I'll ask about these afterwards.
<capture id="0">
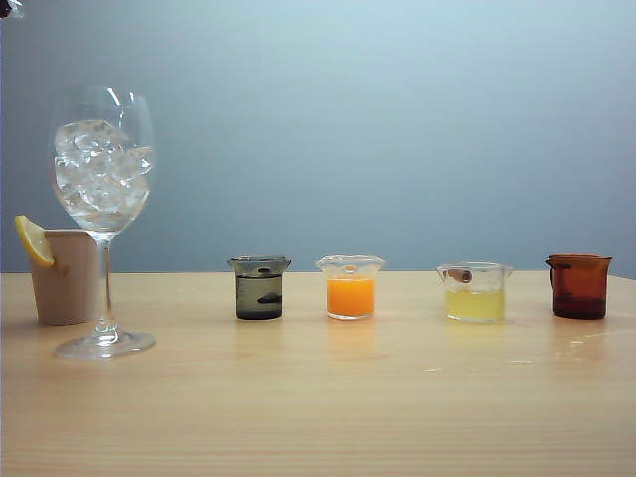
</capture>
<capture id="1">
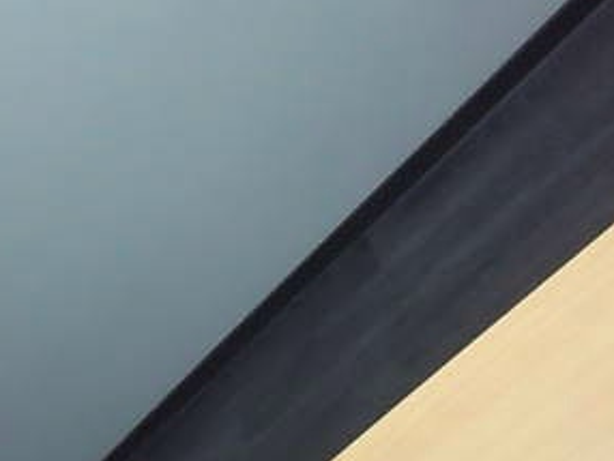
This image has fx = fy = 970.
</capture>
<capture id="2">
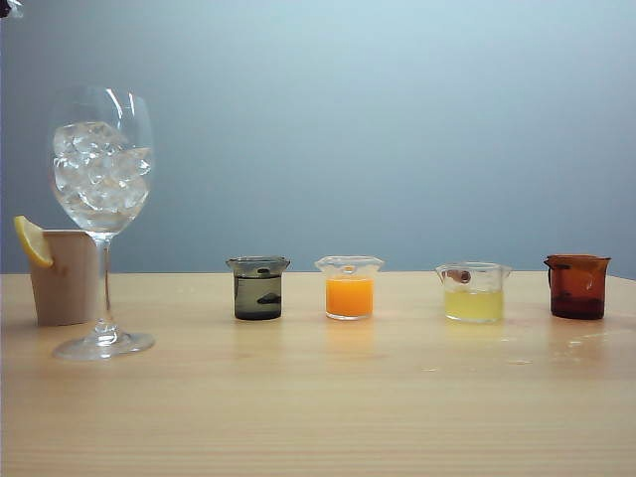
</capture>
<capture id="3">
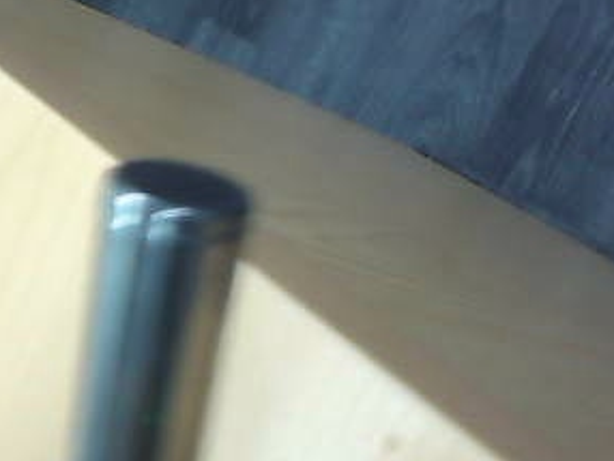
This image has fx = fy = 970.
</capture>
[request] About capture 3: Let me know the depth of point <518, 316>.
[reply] Maybe 1.1 feet.
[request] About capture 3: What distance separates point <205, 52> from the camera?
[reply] Point <205, 52> sits about 4.2 feet away.
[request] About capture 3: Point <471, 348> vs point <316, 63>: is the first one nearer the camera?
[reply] Yes
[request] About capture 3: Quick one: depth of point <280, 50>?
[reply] It's about 4.0 feet away.
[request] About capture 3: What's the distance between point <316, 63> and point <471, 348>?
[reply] Estimated: 3.1 feet.
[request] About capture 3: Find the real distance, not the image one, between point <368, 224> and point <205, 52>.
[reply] Best guess: 3.2 feet.
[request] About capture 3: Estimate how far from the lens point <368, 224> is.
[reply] Estimated at 1.2 feet.
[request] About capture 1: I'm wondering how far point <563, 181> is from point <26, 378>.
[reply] That's roughly 4.2 feet.
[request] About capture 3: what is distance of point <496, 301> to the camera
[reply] Its depth is about 1.1 feet.
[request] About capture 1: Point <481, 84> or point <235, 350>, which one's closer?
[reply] Pretty sure it's point <481, 84>.
